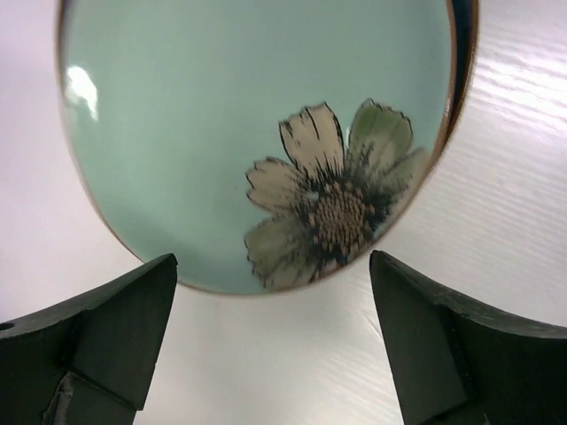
(1) What depth would a depth sensor at the camera report for the spot at x=464, y=169?
Solution: 16.5 cm.
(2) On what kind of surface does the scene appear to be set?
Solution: A smooth, whitish, flat surface
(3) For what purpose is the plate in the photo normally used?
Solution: Serving or holding food
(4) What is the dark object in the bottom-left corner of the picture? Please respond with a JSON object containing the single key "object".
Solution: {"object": "gripper finger"}
(5) Do you think the spot at x=514, y=25 or the spot at x=68, y=197 is closer to the camera?
Solution: The spot at x=514, y=25.
